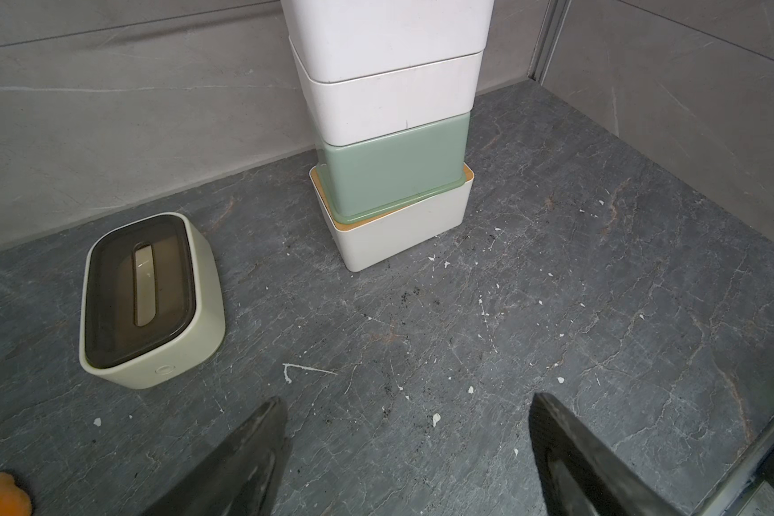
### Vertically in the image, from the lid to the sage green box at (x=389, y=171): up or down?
up

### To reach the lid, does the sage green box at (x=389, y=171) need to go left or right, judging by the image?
left

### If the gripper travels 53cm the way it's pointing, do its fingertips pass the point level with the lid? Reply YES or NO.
YES

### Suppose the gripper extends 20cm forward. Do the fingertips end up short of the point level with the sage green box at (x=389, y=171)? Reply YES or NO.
YES

